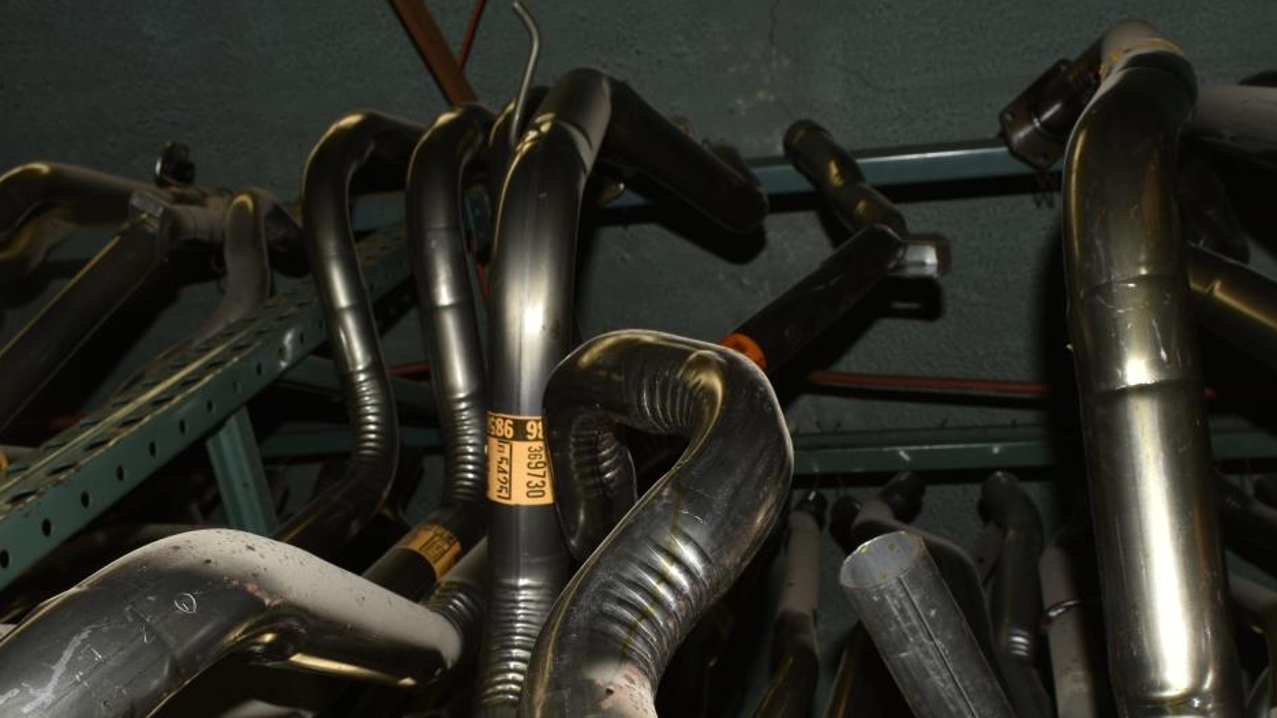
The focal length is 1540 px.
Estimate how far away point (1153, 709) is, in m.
0.71
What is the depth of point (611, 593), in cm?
60.7
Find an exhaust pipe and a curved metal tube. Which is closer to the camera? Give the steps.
Exhaust pipe: pixel (636, 597), depth ≈ 61.1 cm
Curved metal tube: pixel (551, 318), depth ≈ 89.1 cm
Comparison: 61.1 < 89.1
Closer to the camera: exhaust pipe
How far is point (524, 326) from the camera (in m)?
0.89
